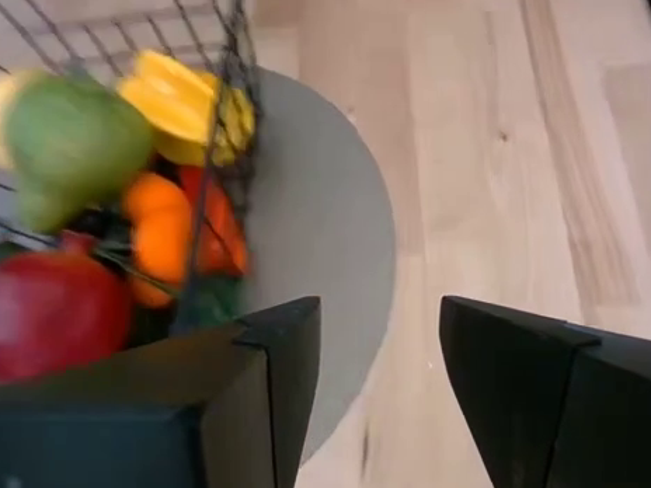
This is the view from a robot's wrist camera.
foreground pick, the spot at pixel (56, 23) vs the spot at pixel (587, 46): The spot at pixel (587, 46)
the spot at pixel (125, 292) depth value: 10.8 in
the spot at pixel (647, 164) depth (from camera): 12.2 in
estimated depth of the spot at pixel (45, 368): 9.0 in
